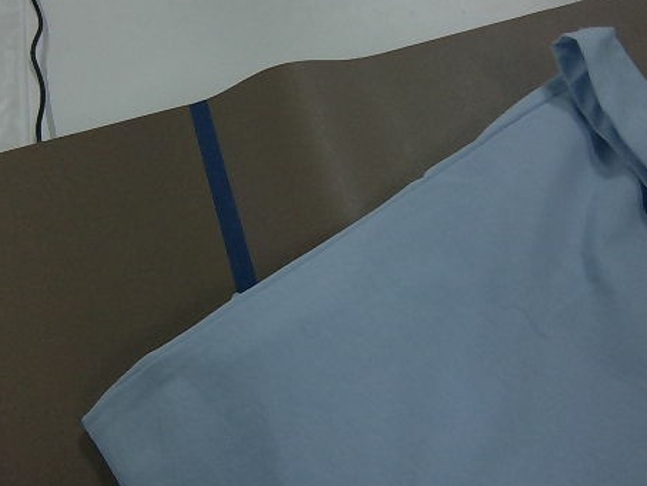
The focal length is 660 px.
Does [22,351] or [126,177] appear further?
[126,177]

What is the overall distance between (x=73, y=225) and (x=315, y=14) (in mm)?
301

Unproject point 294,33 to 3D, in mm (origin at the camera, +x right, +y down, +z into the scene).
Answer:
(-23, -168, 525)

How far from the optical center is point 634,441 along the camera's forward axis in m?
0.264

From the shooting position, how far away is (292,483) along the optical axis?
0.852 ft

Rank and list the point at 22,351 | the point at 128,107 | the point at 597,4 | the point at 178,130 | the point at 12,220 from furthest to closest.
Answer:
the point at 128,107 → the point at 597,4 → the point at 178,130 → the point at 12,220 → the point at 22,351

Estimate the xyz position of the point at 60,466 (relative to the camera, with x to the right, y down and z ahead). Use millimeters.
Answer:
(-106, 90, 266)

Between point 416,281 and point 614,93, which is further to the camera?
point 614,93

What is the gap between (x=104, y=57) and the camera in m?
0.518

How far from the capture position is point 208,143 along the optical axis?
13.39 inches

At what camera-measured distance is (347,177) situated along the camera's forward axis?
0.326 m

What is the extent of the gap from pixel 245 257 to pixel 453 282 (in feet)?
0.311

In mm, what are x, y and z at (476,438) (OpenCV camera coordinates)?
(60, 76, 266)

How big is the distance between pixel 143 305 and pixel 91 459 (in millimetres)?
68

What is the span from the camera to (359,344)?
0.286 m

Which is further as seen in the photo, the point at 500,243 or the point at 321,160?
the point at 321,160

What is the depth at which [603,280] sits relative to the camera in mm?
296

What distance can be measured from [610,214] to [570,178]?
2.5 cm

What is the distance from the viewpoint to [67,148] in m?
0.342

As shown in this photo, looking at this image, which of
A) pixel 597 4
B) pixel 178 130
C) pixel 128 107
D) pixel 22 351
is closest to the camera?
pixel 22 351

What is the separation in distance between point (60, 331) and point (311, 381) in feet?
0.377

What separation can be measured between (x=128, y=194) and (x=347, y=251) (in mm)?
114

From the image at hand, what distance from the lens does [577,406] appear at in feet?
0.887
